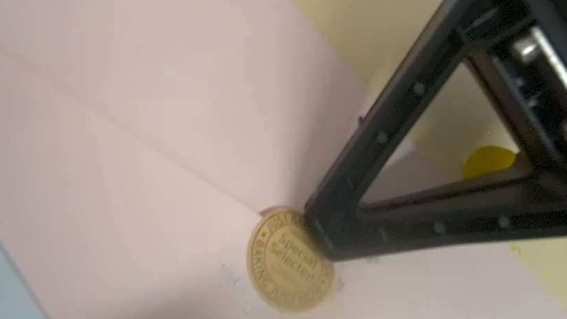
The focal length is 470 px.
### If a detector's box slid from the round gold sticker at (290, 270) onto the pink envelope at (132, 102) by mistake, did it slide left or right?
left

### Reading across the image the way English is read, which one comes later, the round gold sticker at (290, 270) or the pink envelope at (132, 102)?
the round gold sticker

